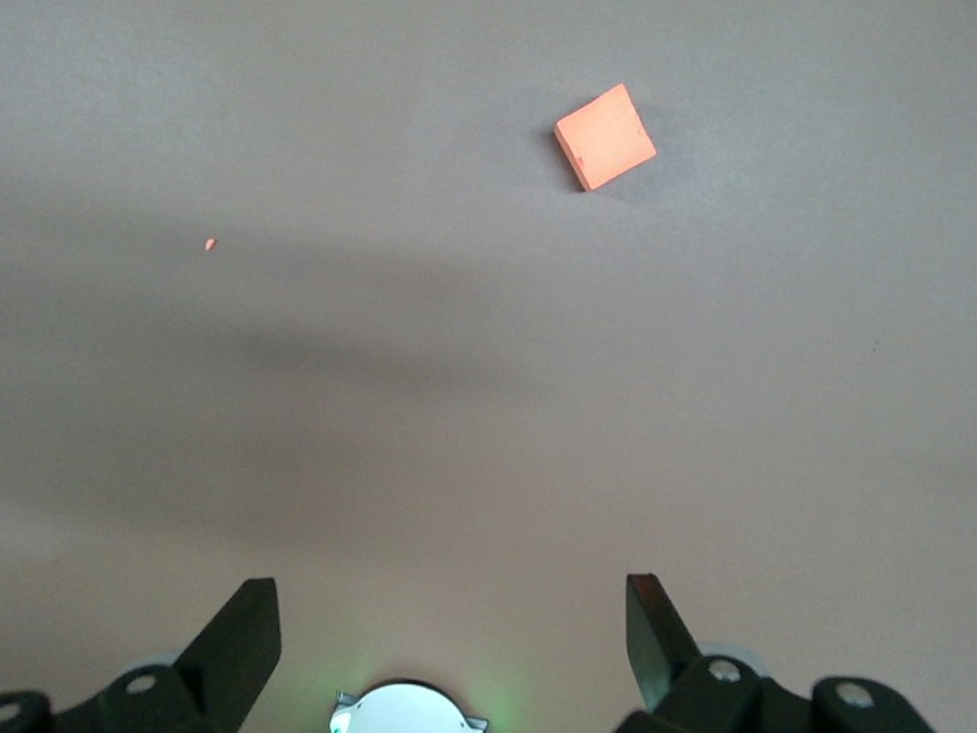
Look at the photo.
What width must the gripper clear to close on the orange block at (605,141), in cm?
6.5
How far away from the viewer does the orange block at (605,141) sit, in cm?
49.9
